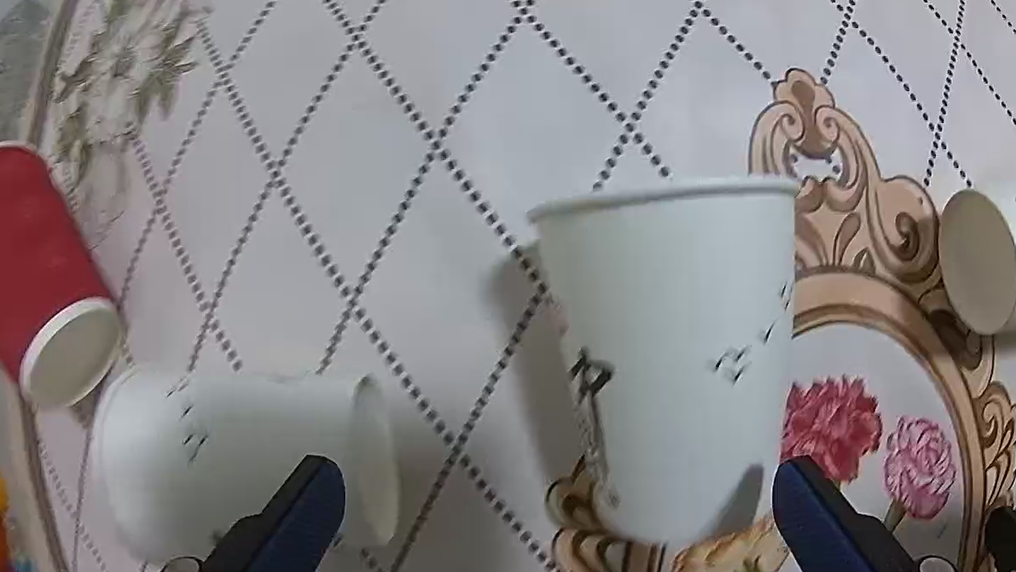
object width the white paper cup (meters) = 0.054
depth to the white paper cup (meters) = 0.112
